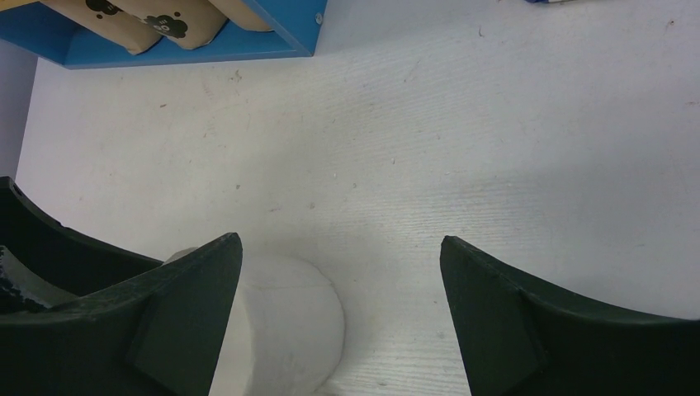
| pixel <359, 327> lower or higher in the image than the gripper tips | lower |
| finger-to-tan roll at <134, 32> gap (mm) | 437 |
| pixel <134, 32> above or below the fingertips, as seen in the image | above |
